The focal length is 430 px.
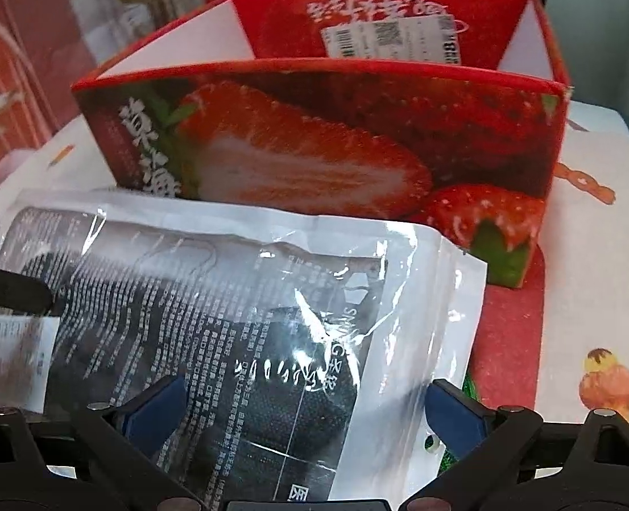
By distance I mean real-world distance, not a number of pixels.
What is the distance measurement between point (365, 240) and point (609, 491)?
4.72 inches

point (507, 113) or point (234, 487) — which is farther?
point (507, 113)

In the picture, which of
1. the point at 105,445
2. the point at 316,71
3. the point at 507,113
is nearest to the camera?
the point at 105,445

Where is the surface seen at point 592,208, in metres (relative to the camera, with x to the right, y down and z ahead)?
(0.206, -0.038, 0.264)

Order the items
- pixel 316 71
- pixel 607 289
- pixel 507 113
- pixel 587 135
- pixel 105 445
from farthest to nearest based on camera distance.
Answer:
pixel 587 135
pixel 607 289
pixel 316 71
pixel 507 113
pixel 105 445

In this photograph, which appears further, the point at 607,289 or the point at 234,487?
the point at 607,289

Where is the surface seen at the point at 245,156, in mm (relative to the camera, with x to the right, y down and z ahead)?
(-39, -57, 239)

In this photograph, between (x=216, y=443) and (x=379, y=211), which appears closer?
(x=216, y=443)

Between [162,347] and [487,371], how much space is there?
0.16 metres

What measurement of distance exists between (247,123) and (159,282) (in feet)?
0.33

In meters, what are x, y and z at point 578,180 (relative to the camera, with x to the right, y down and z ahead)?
(0.211, -0.063, 0.289)

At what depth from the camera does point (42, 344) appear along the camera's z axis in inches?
7.15

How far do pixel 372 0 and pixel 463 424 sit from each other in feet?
1.20

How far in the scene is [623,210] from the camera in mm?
258

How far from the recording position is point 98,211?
0.20 meters

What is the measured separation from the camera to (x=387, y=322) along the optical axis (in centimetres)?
14.6

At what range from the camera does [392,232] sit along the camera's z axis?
158mm

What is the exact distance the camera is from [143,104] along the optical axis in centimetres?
23.8

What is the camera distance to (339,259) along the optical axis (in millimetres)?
157

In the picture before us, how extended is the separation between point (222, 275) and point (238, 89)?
0.333ft

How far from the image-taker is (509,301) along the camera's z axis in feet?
0.74

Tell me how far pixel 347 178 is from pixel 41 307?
173mm

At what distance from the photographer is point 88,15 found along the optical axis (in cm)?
52.7
